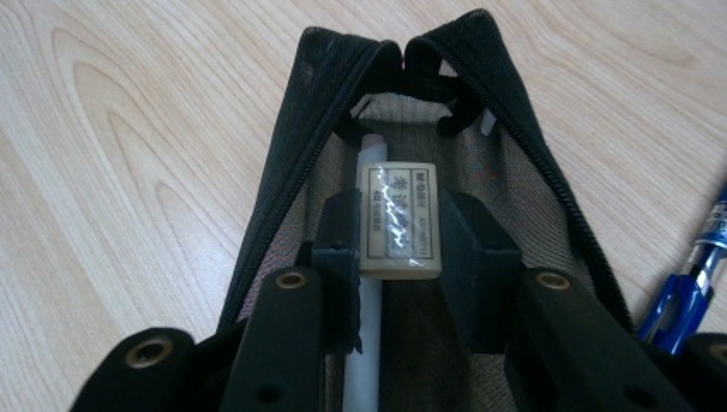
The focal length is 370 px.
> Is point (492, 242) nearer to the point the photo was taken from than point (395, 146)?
Yes
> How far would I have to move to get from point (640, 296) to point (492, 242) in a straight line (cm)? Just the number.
11.1
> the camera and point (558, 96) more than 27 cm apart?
No
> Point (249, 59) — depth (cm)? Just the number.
18.8
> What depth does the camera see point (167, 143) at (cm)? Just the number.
17.8
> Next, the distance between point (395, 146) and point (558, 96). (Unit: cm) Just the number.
7.9
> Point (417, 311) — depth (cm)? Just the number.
14.7
